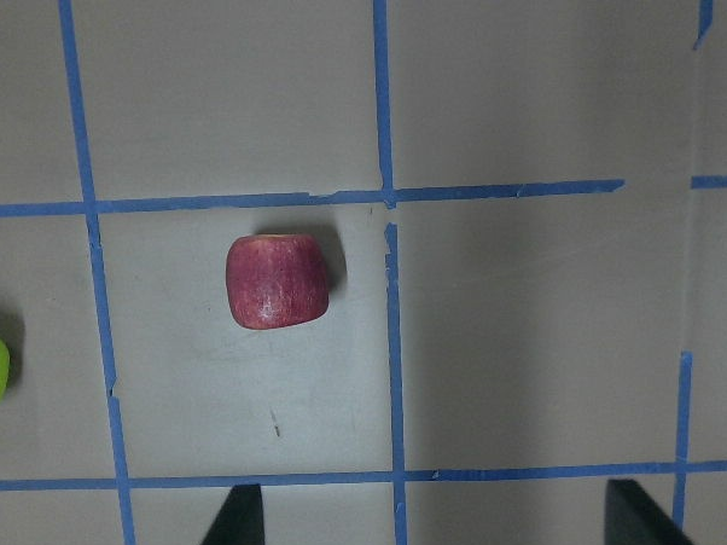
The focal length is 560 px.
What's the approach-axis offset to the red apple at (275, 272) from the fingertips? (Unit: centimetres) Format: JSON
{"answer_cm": 23}
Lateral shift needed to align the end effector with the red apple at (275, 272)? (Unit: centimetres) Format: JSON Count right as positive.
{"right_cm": -9}
